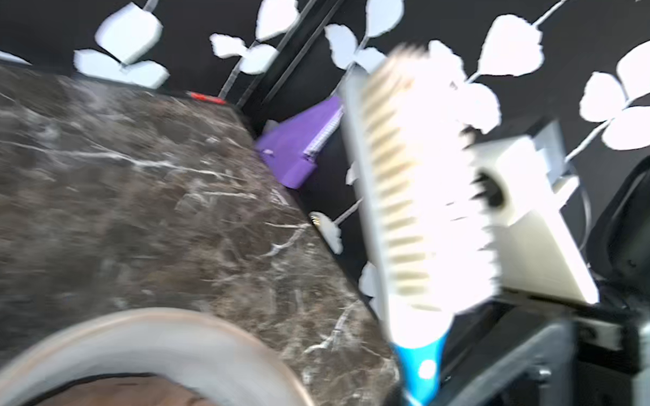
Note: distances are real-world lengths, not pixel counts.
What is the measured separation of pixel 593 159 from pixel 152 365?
2.099 feet

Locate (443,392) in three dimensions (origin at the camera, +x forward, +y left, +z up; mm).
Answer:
(123, -43, -65)

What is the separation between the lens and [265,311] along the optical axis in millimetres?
519

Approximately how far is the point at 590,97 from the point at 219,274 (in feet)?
2.01

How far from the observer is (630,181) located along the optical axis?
0.587 ft

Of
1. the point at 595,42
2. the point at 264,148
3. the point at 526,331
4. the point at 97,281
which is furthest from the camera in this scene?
the point at 264,148

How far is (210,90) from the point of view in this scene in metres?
0.77

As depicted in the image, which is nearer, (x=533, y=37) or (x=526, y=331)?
(x=526, y=331)

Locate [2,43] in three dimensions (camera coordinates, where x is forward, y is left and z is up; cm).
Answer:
(50.1, 39.0, 18.0)

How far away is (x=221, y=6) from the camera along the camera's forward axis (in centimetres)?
64.3

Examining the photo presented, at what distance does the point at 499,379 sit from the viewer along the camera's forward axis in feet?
0.41

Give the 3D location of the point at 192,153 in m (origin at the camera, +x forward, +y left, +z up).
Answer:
(0.629, 0.213, 0.073)

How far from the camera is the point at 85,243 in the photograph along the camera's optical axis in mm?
414

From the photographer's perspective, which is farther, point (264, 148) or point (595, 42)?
point (264, 148)

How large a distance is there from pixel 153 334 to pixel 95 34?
0.49 metres

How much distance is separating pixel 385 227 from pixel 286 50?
0.75 m

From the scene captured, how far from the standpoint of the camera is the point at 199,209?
1.839 feet

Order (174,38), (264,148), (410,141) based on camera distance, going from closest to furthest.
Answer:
(410,141) < (174,38) < (264,148)

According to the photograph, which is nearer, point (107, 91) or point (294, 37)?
point (107, 91)

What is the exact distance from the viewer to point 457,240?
102 mm

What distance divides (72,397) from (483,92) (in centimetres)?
64.4

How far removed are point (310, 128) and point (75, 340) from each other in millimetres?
568

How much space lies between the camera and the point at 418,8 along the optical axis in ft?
2.17
